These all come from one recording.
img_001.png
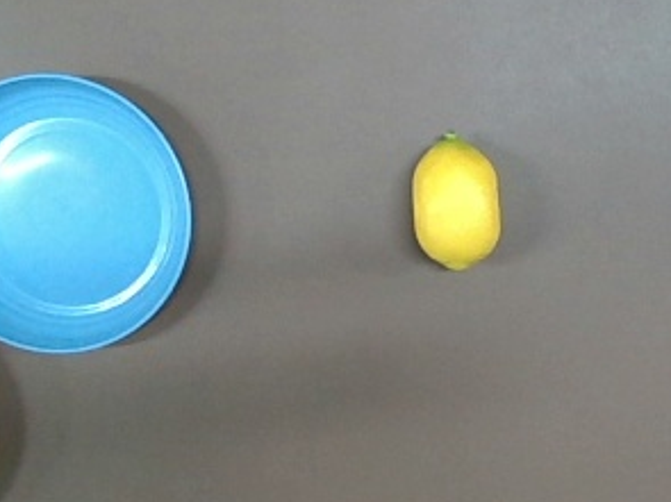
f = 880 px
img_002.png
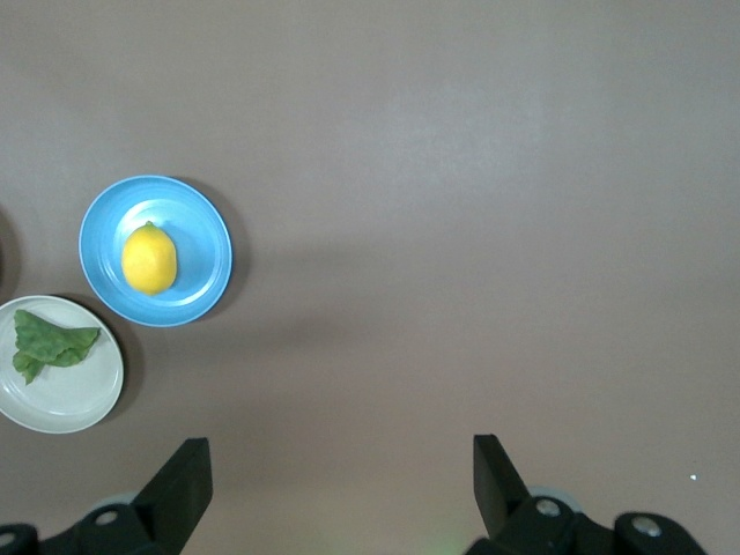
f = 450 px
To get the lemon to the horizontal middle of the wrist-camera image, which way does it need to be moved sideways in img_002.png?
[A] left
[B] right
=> B
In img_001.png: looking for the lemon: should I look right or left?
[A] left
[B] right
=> B
